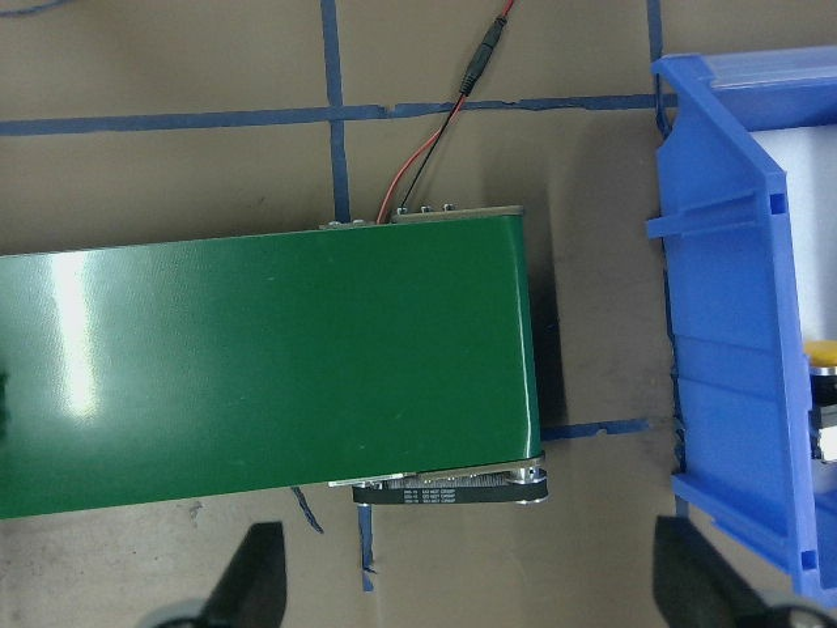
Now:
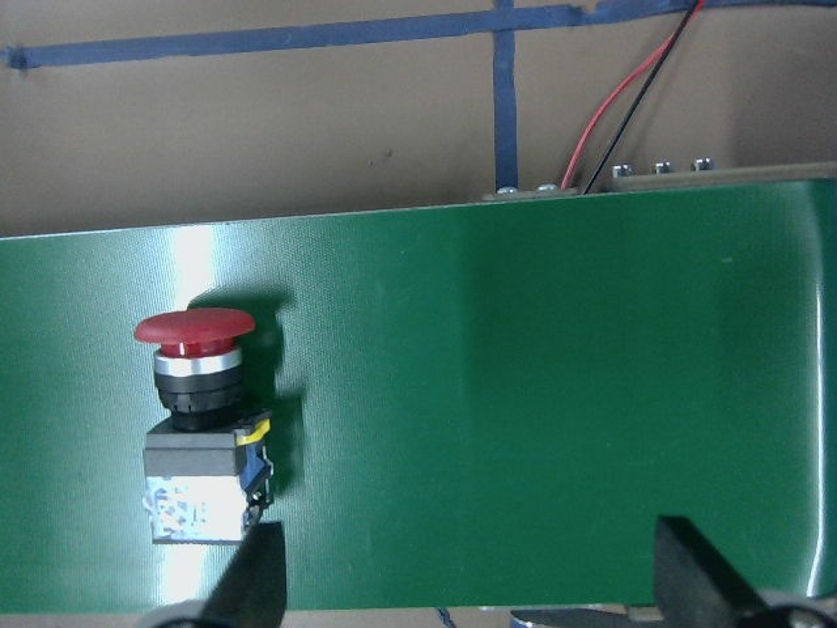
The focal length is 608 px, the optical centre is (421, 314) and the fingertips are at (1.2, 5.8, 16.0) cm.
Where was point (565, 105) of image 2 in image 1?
[378, 168]
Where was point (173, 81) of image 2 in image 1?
[101, 148]
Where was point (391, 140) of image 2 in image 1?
[263, 190]
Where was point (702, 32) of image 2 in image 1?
[461, 124]
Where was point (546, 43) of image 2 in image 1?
[364, 129]
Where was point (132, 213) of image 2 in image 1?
[69, 240]
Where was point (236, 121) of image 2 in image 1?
[150, 176]
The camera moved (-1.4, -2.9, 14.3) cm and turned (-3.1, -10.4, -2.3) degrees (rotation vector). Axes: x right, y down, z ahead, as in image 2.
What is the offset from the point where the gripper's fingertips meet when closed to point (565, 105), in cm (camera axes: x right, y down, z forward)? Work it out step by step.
Match in image 1: (378, 168)
Lens distortion: small
Corrected for the turn = (378, 168) rotated by (3.1, 10.4, 2.3) degrees = (496, 132)
Shift in x = 496 − 565 = -69 px
Pixels from centre = 496 − 421 = 75 px
Depth = (focal length × move right − pixels from centre × move ahead) / shift = (608 × (-1.4) − 75 × 14.3) / (-69) = (-851.2 − 1072.5) / (-69) = -1923.7 / (-69) = 27.9 cm
Right of the camera = (x − centre x) × depth / focal length = (565 − 421) × 27.9 / 608 = 6.6 cm
Down from the camera = (y − centre y) × depth / focal length = (105 − 314) × 27.9 / 608 = -9.6 cm
Offset = (right, down, depth) − fingertips = (6.6, -9.6, 27.9) − (1.2, 5.8, 16.0) = (5.4, -15.4, 11.9) cm
Would the fingertips close on that exact spot? no
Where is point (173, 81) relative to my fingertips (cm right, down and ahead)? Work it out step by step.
Match in image 1: (101, 148)
Lens distortion: small
Corrected for the turn = (101, 148) rotated by (3.1, 10.4, 2.3) degrees = (234, 116)
Shift in x = 234 − 173 = 61 px
Pixels from centre = 234 − 421 = -187 px
Depth = (focal length × move right − pixels from centre × move ahead) / shift = (608 × (-1.4) − (-187) × 14.3) / 61 = (-851.2 − (-2674.1)) / 61 = 1822.9 / 61 = 29.9 cm
Right of the camera = (x − centre x) × depth / focal length = (173 − 421) × 29.9 / 608 = -12.2 cm
Down from the camera = (y − centre y) × depth / focal length = (81 − 314) × 29.9 / 608 = -11.5 cm
Offset = (right, down, depth) − fingertips = (-12.2, -11.5, 29.9) − (1.2, 5.8, 16.0) = (-13.4, -17.3, 13.9) cm
Would the fingertips close on that exact spot? no
